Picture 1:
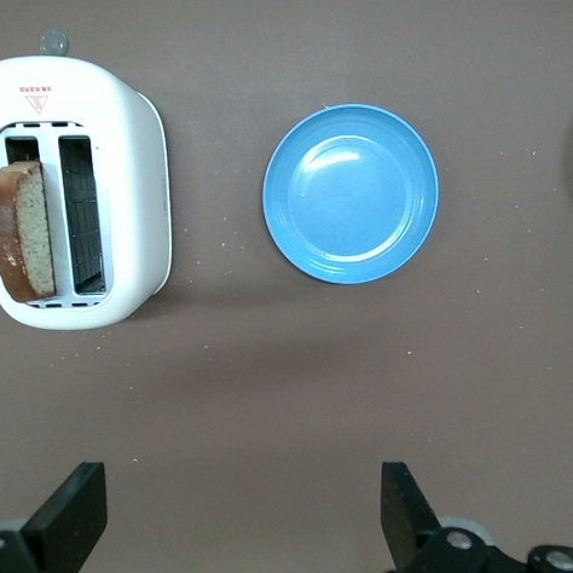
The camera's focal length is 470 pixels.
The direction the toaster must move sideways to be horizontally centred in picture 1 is right.
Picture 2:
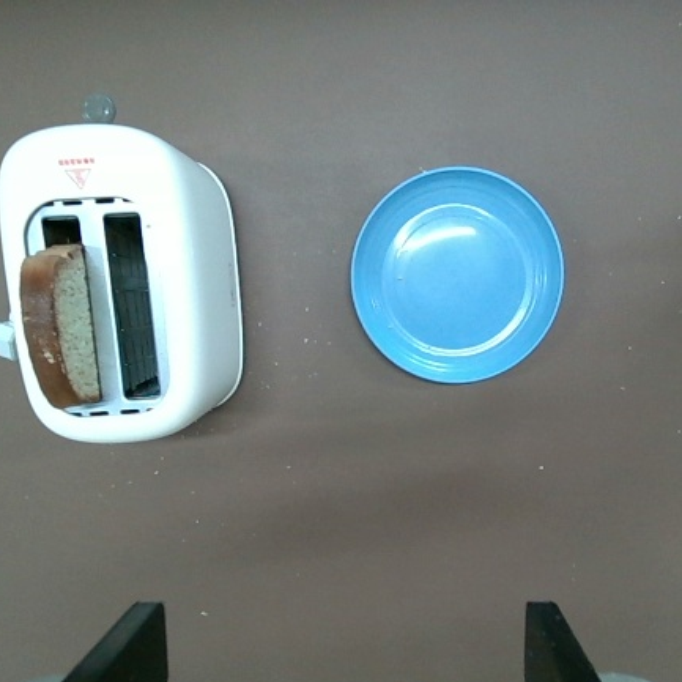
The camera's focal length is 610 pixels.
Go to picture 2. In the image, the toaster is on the left.
